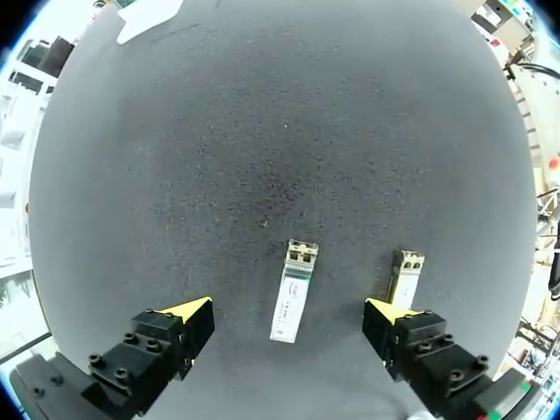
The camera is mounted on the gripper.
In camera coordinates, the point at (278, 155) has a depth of 10.7 cm.
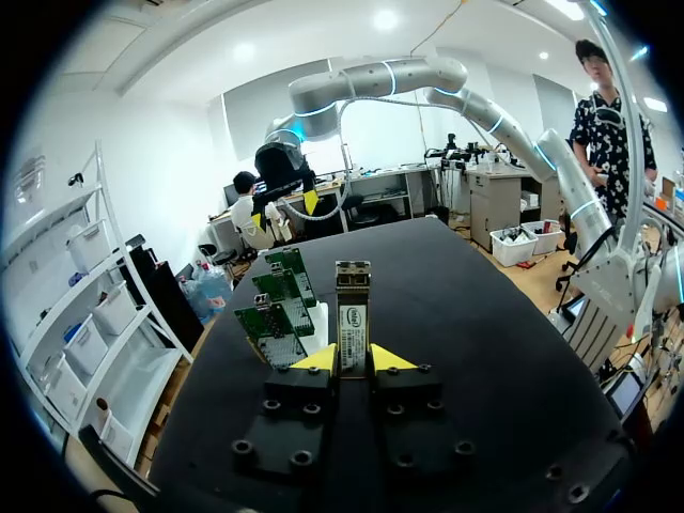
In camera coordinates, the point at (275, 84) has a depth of 230.6 cm.
